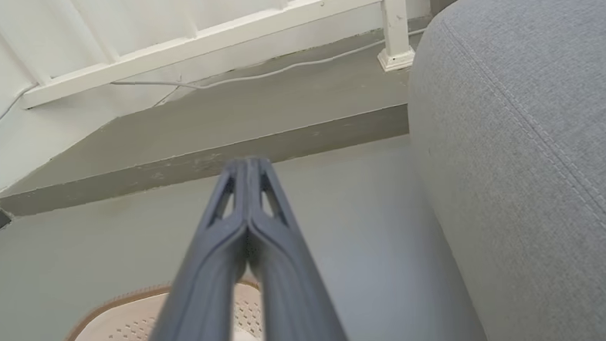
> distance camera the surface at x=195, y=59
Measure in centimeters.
94.8 centimeters
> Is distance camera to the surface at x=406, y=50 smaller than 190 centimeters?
yes
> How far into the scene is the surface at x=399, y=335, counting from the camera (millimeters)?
501 millimeters
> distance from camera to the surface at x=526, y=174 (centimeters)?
27.4 centimeters
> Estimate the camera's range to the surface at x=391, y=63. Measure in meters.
0.791 meters
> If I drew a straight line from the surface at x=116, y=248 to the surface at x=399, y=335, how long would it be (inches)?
20.7 inches
